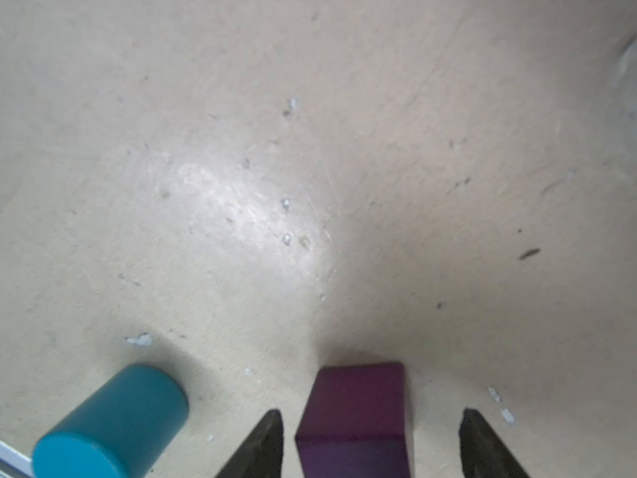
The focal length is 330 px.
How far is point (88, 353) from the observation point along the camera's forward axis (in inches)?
5.44

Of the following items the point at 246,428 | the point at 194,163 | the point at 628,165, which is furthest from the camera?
the point at 246,428

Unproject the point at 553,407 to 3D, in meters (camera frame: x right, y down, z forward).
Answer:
(0.079, 0.053, 0.099)

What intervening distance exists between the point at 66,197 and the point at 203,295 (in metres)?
0.05

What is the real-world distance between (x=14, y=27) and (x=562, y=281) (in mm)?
173

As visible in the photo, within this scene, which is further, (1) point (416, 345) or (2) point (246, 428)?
(2) point (246, 428)

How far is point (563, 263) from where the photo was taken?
0.287 ft

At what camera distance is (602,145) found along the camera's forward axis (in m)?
0.08

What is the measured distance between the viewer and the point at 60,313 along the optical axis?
136mm

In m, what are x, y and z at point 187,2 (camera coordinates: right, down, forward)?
(-0.034, -0.059, 0.097)

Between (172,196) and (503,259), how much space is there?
10.4 cm

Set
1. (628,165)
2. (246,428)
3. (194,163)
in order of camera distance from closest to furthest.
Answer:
(628,165) → (194,163) → (246,428)

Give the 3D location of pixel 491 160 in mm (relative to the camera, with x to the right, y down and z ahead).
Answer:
(49, -20, 86)

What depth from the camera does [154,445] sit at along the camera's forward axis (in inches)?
4.65

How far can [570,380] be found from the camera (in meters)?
0.10

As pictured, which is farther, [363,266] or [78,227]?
[78,227]

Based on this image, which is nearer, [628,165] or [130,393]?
[628,165]

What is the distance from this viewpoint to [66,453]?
0.353 ft

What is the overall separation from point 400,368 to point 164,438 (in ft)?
0.28

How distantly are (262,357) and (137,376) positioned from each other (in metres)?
0.04

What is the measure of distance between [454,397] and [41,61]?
0.16m

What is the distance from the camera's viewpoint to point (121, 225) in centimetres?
12.0

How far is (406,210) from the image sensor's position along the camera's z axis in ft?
0.31
